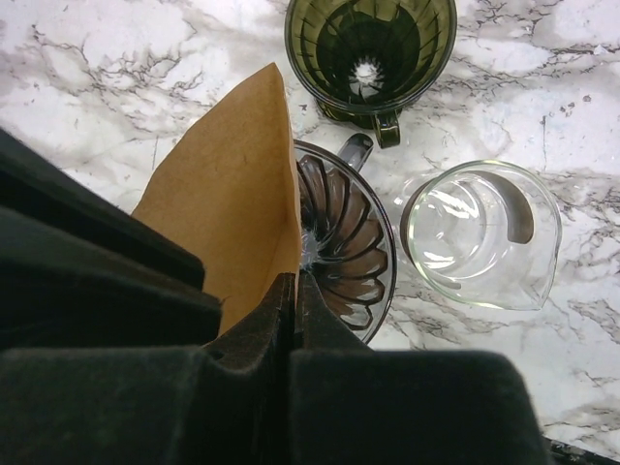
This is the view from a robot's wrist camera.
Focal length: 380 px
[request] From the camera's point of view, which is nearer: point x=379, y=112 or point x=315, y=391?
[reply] point x=315, y=391
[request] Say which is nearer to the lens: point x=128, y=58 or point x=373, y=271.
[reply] point x=373, y=271
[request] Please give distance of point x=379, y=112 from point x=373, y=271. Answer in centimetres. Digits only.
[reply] 11.6
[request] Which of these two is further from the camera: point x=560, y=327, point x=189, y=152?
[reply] point x=560, y=327
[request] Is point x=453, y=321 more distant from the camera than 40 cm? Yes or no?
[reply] no
